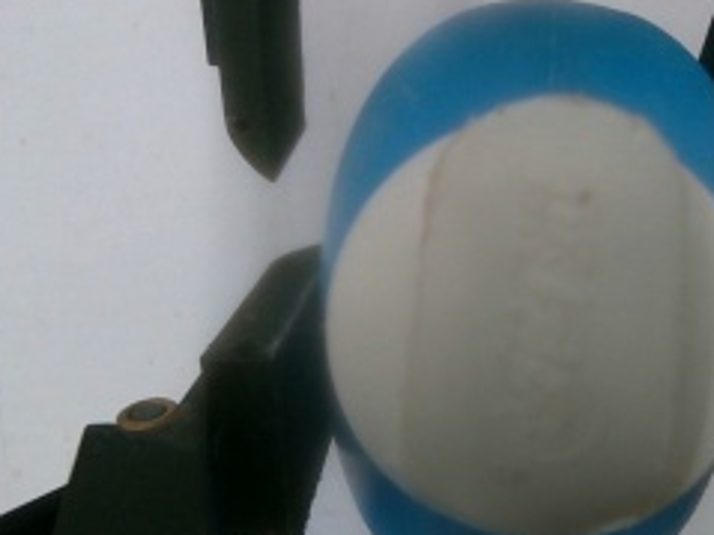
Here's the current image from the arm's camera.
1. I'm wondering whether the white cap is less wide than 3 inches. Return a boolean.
true
